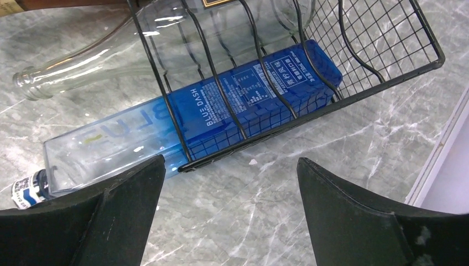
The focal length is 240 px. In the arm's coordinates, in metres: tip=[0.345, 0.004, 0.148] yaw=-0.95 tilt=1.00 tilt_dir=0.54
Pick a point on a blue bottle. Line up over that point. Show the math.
Blue bottle: pixel (260, 91)
Where the gripper would land: (220, 162)
Gap right in the picture ~ 0.034 m
Gap up in the picture ~ 0.066 m
Picture right, in the arm's axes = (cos(yaw), sin(yaw)) = (cos(-0.95), sin(-0.95)) = (0.582, -0.813)
Picture up, in the arm's axes = (-sin(yaw), cos(yaw)) = (0.813, 0.582)
Move = gap right * picture right + gap up * picture up = 0.034 * (0.582, -0.813) + 0.066 * (0.813, 0.582) = (0.073, 0.011) m
Target = tip + move = (0.345, 0.004) + (0.073, 0.011) = (0.418, 0.015) m
Length of the move = sqrt(0.073**2 + 0.011**2) = 0.074 m
Lined up already (within 0.02 m)? 0.074 >= 0.02, so no
